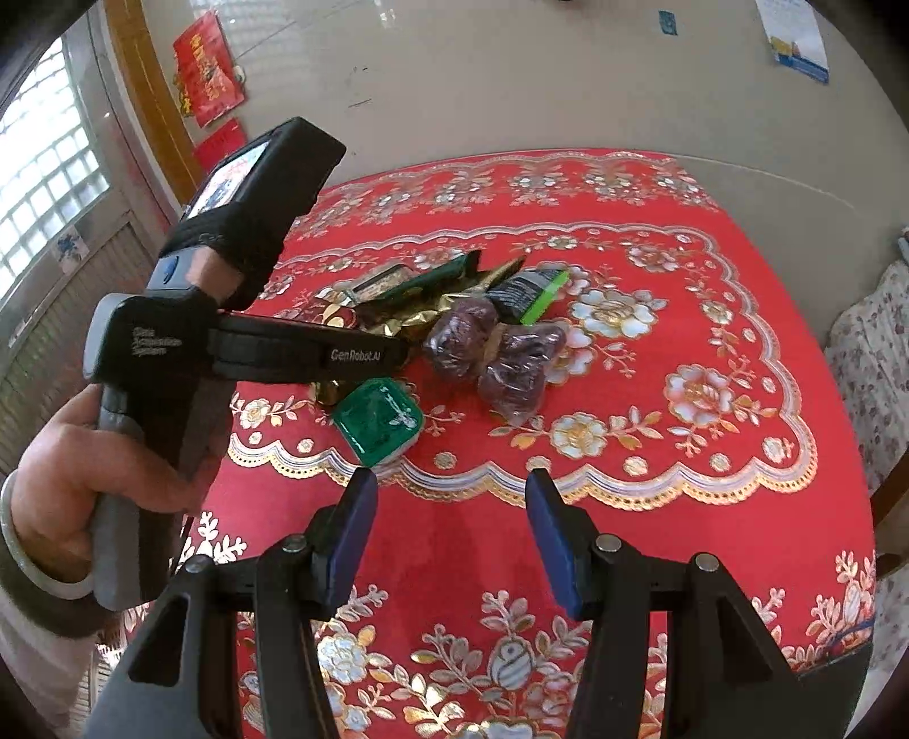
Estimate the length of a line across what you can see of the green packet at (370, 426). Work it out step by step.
Real size ≈ 4.4 cm
Opposite edges: (348, 442), (411, 398)
Size in the image = √((411 − 348)² + (442 − 398)²) = 77 px
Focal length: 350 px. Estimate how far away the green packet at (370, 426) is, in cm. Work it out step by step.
Depth = focal length × real size / size in the image = 350 × 4.4 / 77 = 20.0 cm
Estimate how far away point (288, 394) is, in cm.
25.0
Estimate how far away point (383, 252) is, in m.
0.35
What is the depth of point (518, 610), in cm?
13.1
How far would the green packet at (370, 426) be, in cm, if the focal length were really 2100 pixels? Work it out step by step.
Depth = focal length × real size / size in the image = 2100 × 4.4 / 77 = 120.0 cm
